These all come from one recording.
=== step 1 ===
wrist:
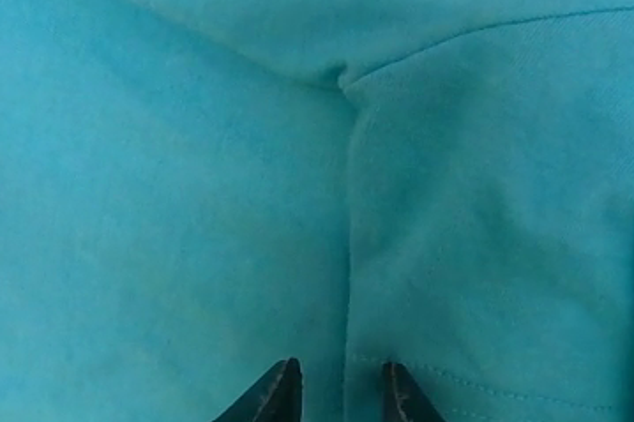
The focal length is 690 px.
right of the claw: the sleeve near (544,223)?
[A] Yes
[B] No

A

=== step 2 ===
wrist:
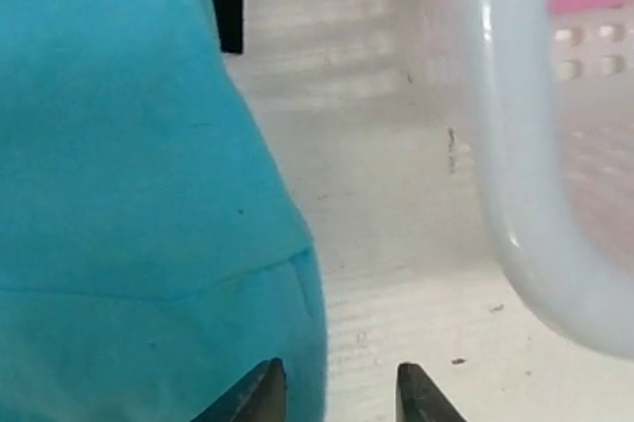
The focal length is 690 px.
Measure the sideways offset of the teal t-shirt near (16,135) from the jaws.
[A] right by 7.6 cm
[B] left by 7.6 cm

B

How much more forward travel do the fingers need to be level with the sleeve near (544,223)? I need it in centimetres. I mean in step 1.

0.8 cm

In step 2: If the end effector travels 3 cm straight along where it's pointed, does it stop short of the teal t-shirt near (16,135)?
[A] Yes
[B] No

A

